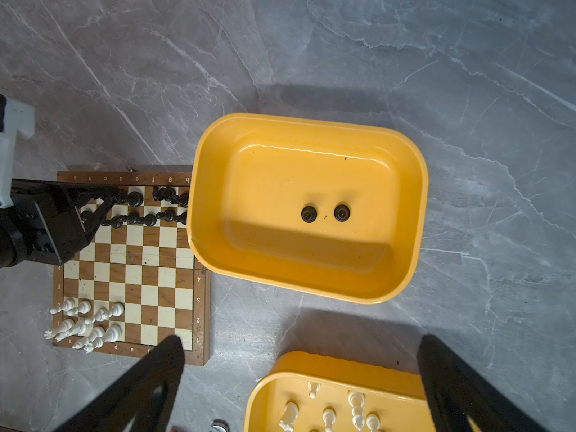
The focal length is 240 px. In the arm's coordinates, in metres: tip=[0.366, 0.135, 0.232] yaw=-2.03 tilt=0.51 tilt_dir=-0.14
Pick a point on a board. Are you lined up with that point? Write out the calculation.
Board: pixel (138, 267)
Spot straight below the gripper: (326, 255)
Gap right in the image ≈ -0.259 m
Gap up in the image ≈ -0.021 m
Image right, in the arm's axes = (cos(yaw), sin(yaw)) = (cos(-2.03), sin(-2.03)) = (-0.443, -0.896)
Image up, in the arm's axes = (-sin(yaw), cos(yaw)) = (0.896, -0.443)
Move = gap right × image right + gap up × image up = -0.259 × (-0.443, -0.896) + (-0.021) × (0.896, -0.443) = (0.096, 0.241) m
Goal = tip + move = (0.366, 0.135) + (0.096, 0.241) = (0.462, 0.376) m
Distance to move = √(0.096² + 0.241²) = 0.259 m
Lined up (within 0.02 m)? 0.259 ≥ 0.02, so no
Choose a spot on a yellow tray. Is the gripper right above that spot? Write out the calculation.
Yellow tray: pixel (273, 165)
Spot straight below the gripper: (326, 255)
Gap right in the image ≈ -0.070 m
Gap up in the image ≈ 0.108 m
Image right, in the arm's axes = (cos(yaw), sin(yaw)) = (cos(-2.03), sin(-2.03)) = (-0.443, -0.896)
Image up, in the arm's axes = (-sin(yaw), cos(yaw)) = (0.896, -0.443)
Move = gap right × image right + gap up × image up = -0.070 × (-0.443, -0.896) + 0.108 × (0.896, -0.443) = (0.128, 0.015) m
Goal = tip + move = (0.366, 0.135) + (0.128, 0.015) = (0.494, 0.150) m
Distance to move = √(0.128² + 0.015²) = 0.129 m
Lined up (within 0.02 m)? 0.129 ≥ 0.02, so no
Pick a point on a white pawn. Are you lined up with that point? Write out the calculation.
White pawn: pixel (68, 323)
Spot straight below the gripper: (326, 255)
Gap right in the image ≈ -0.363 m
Gap up in the image ≈ -0.097 m
Image right, in the arm's axes = (cos(yaw), sin(yaw)) = (cos(-2.03), sin(-2.03)) = (-0.443, -0.896)
Image up, in the arm's axes = (-sin(yaw), cos(yaw)) = (0.896, -0.443)
Move = gap right × image right + gap up × image up = -0.363 × (-0.443, -0.896) + (-0.097) × (0.896, -0.443) = (0.074, 0.368) m
Goal = tip + move = (0.366, 0.135) + (0.074, 0.368) = (0.440, 0.503) m
Distance to move = √(0.074² + 0.368²) = 0.375 m
Lined up (within 0.02 m)? 0.375 ≥ 0.02, so no
